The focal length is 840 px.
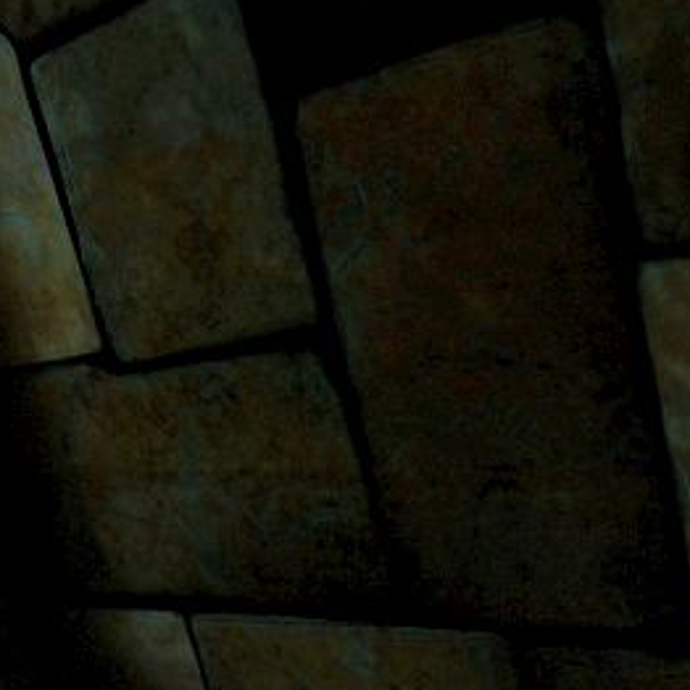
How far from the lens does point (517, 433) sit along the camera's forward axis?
852mm

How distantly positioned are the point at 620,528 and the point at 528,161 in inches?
14.6

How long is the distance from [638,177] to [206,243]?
504 mm

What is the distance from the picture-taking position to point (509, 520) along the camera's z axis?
88 centimetres

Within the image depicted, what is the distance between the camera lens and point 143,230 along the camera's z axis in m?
1.06

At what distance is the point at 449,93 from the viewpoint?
807 mm

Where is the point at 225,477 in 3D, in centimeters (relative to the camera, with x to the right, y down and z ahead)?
(-15, 17, 109)

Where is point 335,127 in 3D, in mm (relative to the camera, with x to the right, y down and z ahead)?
(-6, -221, 881)

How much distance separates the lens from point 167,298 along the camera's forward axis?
1064 mm

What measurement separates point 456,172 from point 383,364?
0.73ft

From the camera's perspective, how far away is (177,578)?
1.18 m

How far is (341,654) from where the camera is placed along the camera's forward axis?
1054 millimetres

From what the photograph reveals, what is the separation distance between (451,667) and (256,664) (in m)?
0.30

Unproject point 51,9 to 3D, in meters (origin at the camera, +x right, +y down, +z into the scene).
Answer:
(-0.34, -0.40, 1.05)

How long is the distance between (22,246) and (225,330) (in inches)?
13.6

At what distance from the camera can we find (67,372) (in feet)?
3.92

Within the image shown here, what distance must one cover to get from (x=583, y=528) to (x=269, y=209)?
48cm

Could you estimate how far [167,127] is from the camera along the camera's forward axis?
3.28 feet
